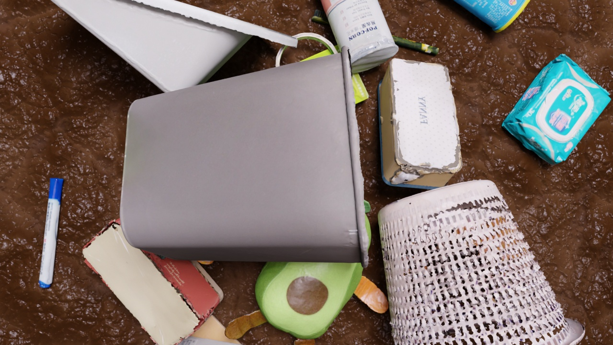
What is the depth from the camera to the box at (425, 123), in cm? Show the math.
Edge pixels: (416, 61), (422, 189)
True size parallel to the image plane: about 16.6 cm
Apparent size = sqrt((422 - 416)^2 + (189 - 61)^2) = 128 px
Focal length: about 440 px
Distance = focal length * true size / apparent size = 440 * 16.6 / 128 = 57.1 cm
